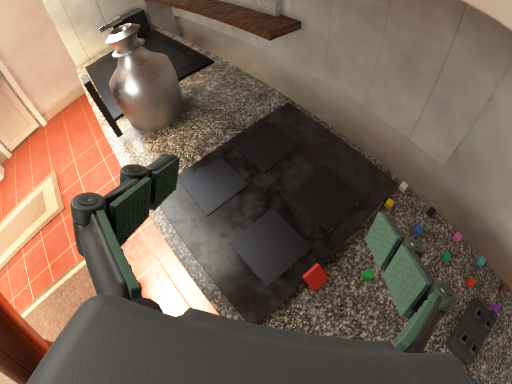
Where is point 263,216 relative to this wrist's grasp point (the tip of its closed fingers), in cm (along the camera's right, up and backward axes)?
(0.9, -7.1, -64.4)

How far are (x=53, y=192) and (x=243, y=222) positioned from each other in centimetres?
248.1

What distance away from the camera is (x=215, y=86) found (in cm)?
122.3

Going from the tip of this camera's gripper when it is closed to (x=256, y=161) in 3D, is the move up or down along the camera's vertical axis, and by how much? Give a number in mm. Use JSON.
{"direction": "up", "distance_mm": 115}

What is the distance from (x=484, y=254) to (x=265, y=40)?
1693 mm

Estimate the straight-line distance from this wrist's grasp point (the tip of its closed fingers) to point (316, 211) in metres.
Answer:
0.664

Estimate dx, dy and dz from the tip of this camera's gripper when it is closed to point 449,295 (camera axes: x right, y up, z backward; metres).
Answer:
(0.076, -0.043, 0.078)

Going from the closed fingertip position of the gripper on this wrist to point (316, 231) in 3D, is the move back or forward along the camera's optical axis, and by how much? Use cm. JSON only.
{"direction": "forward", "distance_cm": 61.2}

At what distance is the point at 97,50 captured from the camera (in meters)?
1.673

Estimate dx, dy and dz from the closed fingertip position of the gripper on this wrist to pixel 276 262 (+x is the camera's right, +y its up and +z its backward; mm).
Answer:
(45, -199, -566)

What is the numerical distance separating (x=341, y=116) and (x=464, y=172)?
0.740 metres

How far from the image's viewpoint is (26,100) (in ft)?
7.873

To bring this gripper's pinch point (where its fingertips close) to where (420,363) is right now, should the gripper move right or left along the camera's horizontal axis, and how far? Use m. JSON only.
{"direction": "right", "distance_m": 0.022}

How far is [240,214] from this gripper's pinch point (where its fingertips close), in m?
0.669

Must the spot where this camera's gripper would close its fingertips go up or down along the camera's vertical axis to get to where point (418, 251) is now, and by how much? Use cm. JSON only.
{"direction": "down", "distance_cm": 2.8}

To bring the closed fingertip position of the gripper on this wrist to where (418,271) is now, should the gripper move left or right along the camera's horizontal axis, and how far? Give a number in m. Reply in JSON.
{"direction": "right", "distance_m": 0.066}

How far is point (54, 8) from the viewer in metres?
1.165

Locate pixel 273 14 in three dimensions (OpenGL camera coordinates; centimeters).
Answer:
(8.5, 86.1, -105.5)

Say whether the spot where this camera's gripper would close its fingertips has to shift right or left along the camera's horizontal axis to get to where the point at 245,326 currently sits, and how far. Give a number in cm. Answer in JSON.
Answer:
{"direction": "left", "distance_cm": 1.7}

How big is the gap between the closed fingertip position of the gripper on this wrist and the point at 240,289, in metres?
0.609
